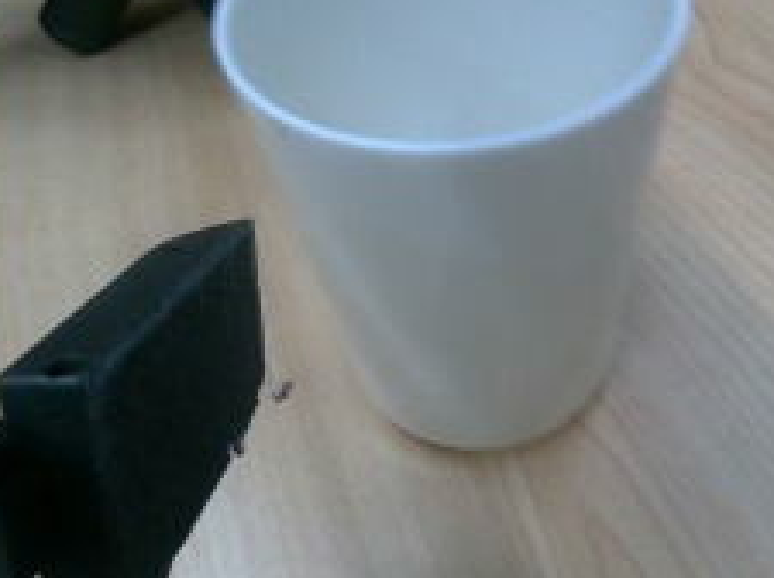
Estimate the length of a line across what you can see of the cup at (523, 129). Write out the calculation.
Real size ≈ 6.5 cm
Edge pixels: (299, 231), (672, 63)
Size in pixels = √((672 - 299)² + (231 - 63)²) = 409 px
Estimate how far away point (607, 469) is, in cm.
17.2
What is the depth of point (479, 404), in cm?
15.4
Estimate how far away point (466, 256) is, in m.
0.115
